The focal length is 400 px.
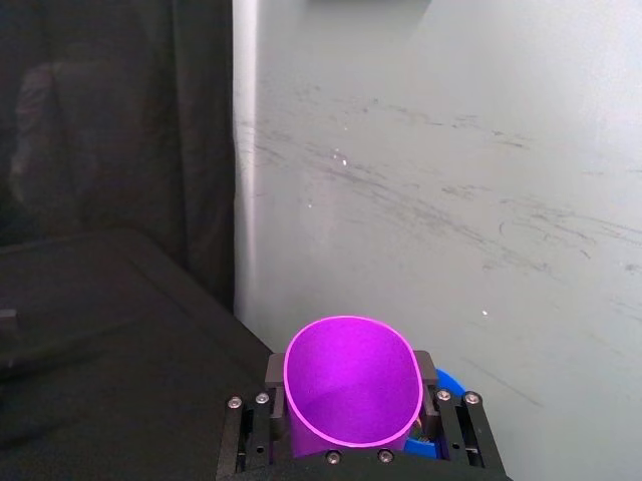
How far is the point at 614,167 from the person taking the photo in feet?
1.361

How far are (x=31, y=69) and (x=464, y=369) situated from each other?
831 millimetres

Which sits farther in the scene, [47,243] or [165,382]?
[47,243]

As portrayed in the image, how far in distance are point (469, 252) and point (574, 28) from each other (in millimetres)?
290

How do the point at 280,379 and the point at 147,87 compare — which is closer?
the point at 280,379

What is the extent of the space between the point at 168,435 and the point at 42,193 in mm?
544

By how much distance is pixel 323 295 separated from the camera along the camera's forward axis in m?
0.856

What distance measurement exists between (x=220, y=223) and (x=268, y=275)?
0.190 m

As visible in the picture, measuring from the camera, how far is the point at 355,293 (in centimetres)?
77.3

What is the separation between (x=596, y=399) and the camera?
47.7cm

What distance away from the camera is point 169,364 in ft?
1.543

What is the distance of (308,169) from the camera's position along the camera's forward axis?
80.7 centimetres

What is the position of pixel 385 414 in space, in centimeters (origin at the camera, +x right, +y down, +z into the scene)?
(2.7, 7.3, 16.5)

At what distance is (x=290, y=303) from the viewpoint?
38.01 inches

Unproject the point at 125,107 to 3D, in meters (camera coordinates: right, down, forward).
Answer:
(-0.353, -0.242, 0.711)

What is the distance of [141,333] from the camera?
51.5 centimetres

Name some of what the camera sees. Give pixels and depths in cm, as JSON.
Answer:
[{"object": "purple cup", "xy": [351, 385], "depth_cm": 17.2}]

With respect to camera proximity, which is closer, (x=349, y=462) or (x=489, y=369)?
(x=349, y=462)
